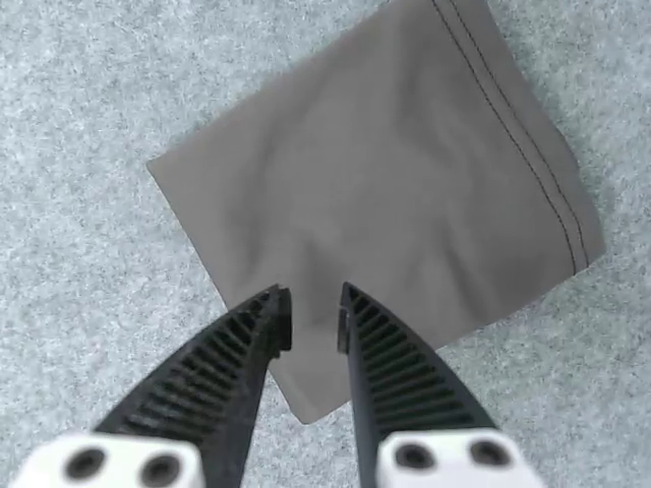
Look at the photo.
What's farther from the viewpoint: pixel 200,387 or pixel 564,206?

pixel 564,206

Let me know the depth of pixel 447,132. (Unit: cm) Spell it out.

twenty-one centimetres

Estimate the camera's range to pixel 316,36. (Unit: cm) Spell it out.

twenty-three centimetres

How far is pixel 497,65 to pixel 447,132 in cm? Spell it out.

three centimetres

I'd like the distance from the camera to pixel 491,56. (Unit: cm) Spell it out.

twenty centimetres

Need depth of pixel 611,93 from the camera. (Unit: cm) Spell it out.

twenty-two centimetres

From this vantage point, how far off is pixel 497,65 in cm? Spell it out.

twenty centimetres

